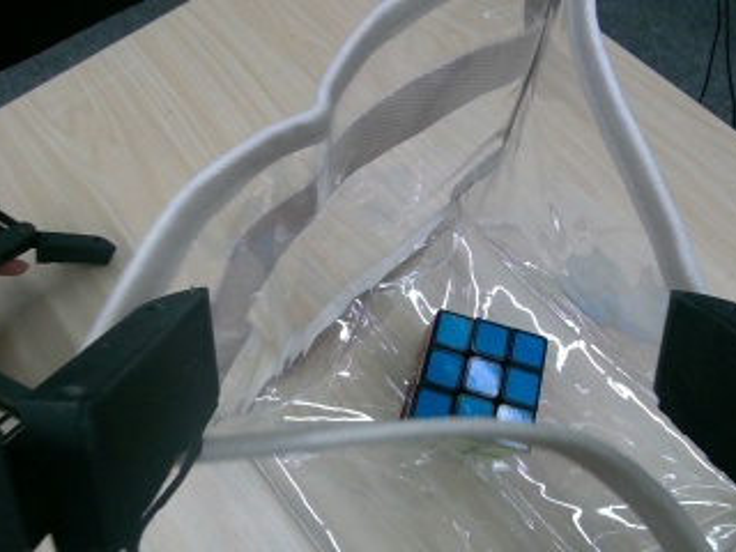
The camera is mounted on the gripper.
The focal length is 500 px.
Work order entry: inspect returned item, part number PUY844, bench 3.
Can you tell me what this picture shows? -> A puzzle cube with a mostly blue face sits in a clear bag with pale edging on a light wood-look table, with dark gripper jaws on either side.
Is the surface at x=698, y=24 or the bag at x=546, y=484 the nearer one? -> bag at x=546, y=484
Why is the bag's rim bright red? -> The bag's rim isn't red; it is a whitish grey.
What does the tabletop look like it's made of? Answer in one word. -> Wood
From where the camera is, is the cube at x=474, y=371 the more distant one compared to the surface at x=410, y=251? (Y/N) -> N.
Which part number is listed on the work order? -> The part number listed is PUY844.
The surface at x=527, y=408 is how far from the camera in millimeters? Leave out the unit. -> 225
